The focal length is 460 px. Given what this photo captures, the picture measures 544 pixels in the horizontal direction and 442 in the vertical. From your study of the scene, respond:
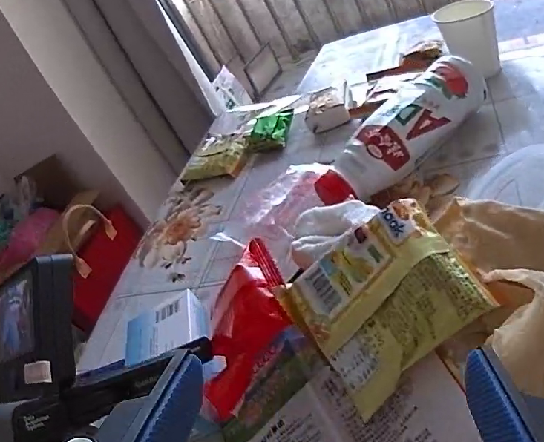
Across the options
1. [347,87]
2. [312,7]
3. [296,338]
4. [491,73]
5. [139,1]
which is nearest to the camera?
[296,338]

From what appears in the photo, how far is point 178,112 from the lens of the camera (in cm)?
142.3

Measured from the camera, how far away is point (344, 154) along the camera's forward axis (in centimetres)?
38.8

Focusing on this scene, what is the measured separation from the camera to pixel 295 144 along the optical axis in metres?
0.563

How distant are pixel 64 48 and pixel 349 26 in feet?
4.888

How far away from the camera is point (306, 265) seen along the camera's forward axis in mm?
293

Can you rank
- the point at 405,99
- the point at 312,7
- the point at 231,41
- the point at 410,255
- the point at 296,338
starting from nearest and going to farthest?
the point at 410,255 < the point at 296,338 < the point at 405,99 < the point at 312,7 < the point at 231,41

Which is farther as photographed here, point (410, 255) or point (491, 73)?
point (491, 73)

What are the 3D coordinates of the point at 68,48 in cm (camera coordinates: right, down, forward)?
(-61.5, -50.8, 119.1)

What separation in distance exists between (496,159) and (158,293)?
0.354 metres

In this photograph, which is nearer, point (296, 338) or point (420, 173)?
point (296, 338)

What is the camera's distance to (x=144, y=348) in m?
0.354

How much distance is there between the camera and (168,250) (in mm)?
521

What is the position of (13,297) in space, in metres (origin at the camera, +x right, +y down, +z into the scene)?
(-0.167, 0.046, 0.256)

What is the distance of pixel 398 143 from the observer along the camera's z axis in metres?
0.375

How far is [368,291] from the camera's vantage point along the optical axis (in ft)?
0.716

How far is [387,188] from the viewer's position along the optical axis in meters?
0.409

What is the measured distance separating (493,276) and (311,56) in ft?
7.570

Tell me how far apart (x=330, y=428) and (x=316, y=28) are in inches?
90.90

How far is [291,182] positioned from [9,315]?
300 millimetres

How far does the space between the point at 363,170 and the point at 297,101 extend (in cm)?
36.8

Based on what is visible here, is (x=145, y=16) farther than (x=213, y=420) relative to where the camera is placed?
Yes

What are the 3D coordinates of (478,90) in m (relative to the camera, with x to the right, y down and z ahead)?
(0.192, -0.127, 0.390)
